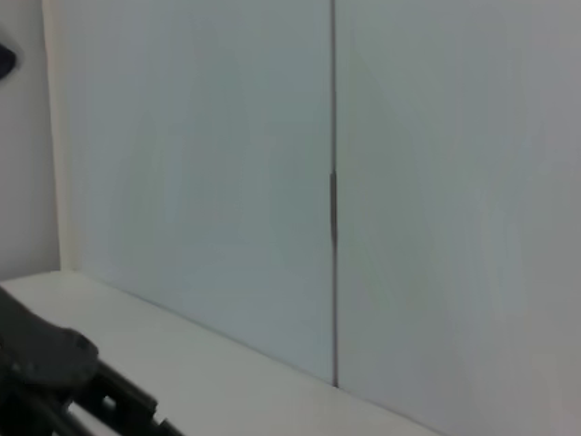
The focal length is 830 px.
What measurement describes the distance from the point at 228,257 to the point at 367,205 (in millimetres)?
157

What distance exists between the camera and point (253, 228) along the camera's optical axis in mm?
613

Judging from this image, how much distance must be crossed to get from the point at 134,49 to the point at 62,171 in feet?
0.579

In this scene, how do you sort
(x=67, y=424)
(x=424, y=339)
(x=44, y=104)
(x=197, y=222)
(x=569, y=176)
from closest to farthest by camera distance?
(x=67, y=424), (x=569, y=176), (x=424, y=339), (x=197, y=222), (x=44, y=104)

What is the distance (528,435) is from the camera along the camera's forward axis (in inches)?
18.27

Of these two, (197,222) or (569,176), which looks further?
(197,222)

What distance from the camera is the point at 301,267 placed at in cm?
58.2

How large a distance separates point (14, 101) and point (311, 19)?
372 mm

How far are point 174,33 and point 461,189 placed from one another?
11.48 inches

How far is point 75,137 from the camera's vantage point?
2.579ft

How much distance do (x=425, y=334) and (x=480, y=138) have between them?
127mm

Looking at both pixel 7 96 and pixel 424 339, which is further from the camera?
pixel 7 96

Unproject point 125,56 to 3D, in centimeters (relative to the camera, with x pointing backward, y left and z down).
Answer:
(-70.7, 14.2, -13.9)

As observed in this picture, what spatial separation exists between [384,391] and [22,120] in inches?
17.98

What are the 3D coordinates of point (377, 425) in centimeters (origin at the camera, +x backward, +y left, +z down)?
(-52.6, -5.5, 13.1)

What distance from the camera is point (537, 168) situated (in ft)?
1.417

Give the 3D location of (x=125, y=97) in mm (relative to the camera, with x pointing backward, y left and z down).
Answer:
(-717, 144, -105)

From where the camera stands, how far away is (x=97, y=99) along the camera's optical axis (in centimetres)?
74.9

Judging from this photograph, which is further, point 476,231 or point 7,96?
point 7,96

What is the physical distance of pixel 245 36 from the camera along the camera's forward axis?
588 millimetres

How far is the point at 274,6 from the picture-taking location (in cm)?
56.0

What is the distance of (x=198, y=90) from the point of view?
2.091 feet

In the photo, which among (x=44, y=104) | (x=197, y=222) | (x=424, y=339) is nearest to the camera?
(x=424, y=339)
